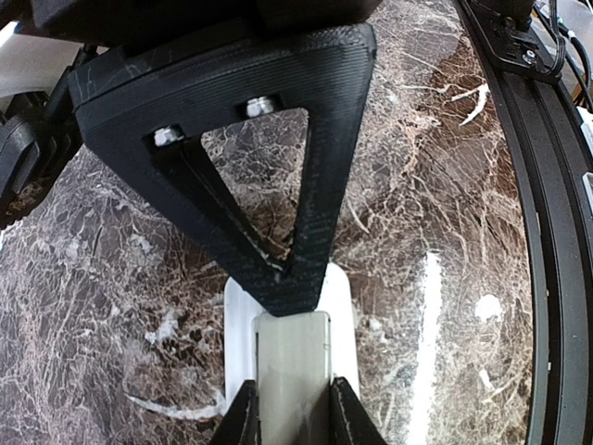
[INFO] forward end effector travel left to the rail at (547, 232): 6 cm.
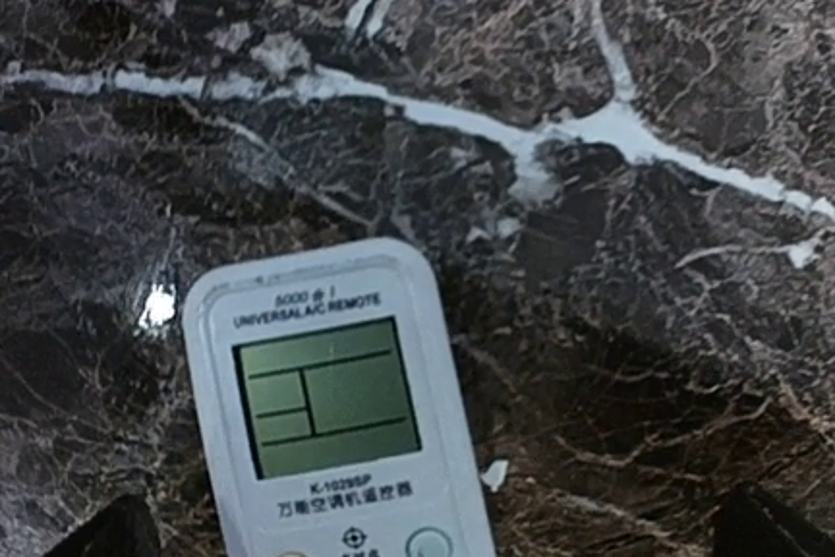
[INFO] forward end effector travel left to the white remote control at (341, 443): 2 cm.
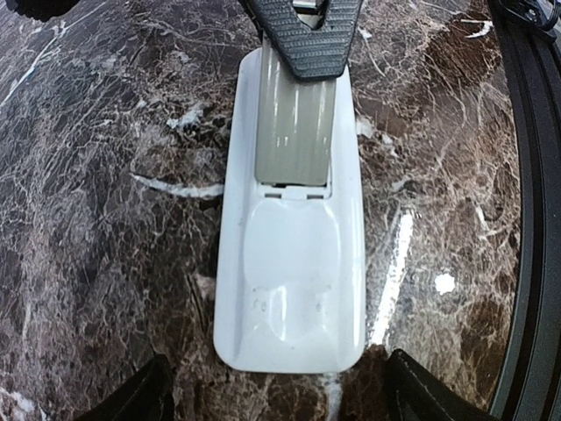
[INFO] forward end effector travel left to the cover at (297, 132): 3 cm.
